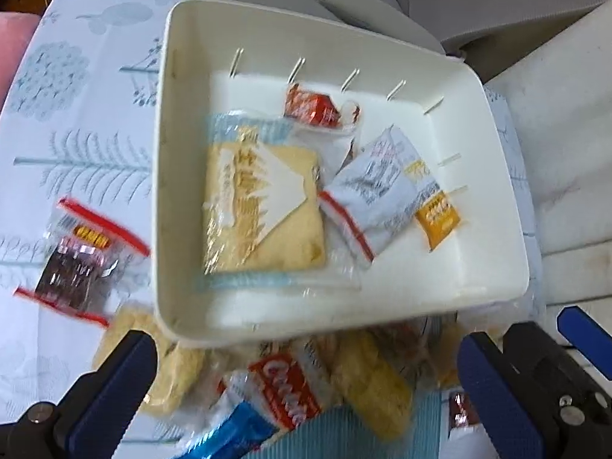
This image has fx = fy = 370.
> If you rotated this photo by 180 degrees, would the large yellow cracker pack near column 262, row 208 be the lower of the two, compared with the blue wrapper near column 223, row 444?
Yes
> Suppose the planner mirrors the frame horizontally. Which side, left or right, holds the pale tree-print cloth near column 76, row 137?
Right
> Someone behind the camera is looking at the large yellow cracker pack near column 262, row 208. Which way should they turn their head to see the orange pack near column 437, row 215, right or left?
Right
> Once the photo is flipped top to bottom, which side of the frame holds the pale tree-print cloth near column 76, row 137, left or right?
Left
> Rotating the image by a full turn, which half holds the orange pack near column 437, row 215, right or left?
Right
